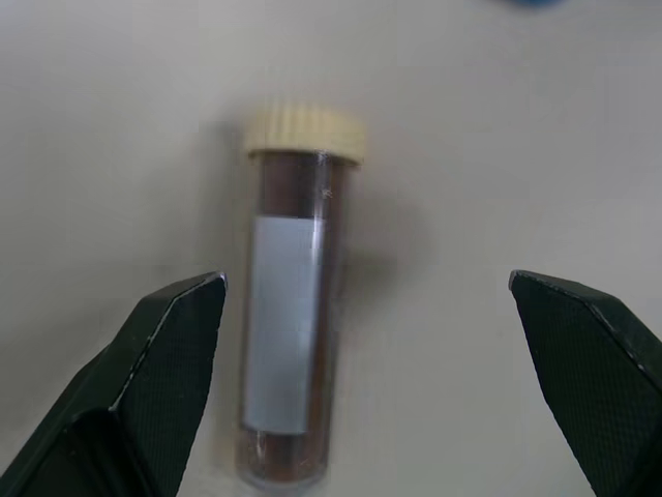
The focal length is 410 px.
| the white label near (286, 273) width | 0.02 m |
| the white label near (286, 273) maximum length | 0.06 m |
